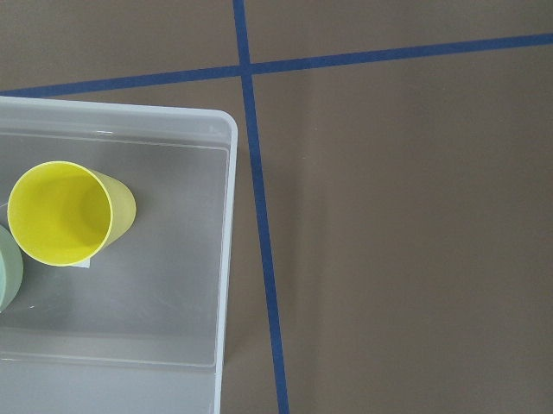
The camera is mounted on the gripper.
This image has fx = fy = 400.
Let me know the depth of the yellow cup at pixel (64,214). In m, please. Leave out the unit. 0.346
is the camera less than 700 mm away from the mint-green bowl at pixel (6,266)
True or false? True.
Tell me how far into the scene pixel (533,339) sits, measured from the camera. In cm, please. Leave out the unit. 38.4
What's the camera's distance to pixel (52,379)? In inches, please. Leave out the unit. 14.0
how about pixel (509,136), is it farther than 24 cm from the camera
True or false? True.
